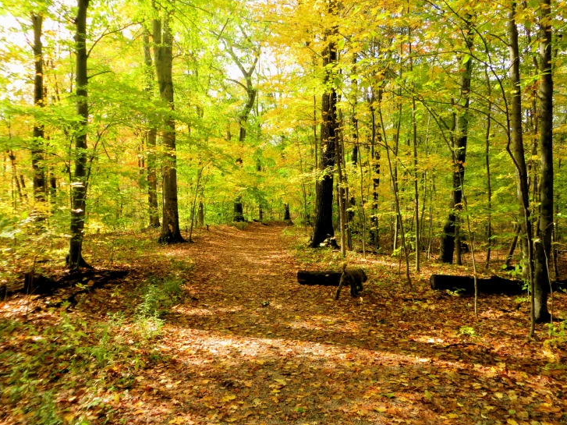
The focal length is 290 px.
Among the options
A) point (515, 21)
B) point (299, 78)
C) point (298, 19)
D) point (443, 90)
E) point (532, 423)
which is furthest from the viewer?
point (299, 78)

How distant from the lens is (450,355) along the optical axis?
428cm

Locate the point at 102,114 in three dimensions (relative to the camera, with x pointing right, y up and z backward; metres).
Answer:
(-4.19, 2.28, -6.71)

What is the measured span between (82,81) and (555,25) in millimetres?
8789

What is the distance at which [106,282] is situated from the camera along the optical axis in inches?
268

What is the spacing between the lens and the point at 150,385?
3.58m

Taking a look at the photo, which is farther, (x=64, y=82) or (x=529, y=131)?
(x=64, y=82)

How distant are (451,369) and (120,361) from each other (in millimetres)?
4467

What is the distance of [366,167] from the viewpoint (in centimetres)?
1100

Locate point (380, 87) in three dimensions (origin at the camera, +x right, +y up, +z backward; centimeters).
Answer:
(204, 263, -612)

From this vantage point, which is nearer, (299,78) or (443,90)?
(443,90)

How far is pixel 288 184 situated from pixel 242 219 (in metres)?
5.78

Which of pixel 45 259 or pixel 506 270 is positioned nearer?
pixel 45 259

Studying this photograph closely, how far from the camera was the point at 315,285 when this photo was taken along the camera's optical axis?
7.69 meters

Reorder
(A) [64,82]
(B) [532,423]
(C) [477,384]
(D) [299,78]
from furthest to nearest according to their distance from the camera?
(A) [64,82]
(D) [299,78]
(C) [477,384]
(B) [532,423]

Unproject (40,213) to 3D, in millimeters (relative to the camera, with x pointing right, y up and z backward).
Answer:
(-4326, -15, -5157)

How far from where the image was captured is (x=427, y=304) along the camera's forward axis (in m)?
6.32

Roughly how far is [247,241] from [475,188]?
1121 cm

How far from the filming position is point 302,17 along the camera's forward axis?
26.9 ft

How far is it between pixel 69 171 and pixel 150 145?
3860 mm

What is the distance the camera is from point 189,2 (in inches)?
348

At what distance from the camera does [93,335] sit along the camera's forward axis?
4.56 meters

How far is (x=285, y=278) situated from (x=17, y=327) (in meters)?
5.81
